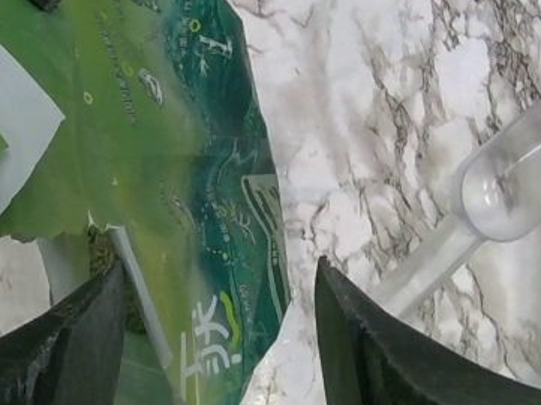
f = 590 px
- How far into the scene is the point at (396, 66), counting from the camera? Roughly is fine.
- About 405 mm.
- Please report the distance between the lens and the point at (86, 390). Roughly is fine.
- Maybe 109 mm.
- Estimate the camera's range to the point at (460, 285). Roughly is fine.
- It's about 407 mm away.
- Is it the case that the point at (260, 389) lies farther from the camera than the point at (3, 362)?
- Yes.
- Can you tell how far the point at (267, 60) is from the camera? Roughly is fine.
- Depth: 389 mm.
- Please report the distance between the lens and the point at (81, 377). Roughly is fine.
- 105 mm, roughly.
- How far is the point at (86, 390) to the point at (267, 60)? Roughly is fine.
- Around 310 mm, point to point.
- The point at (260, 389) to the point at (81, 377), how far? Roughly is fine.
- Roughly 288 mm in a straight line.
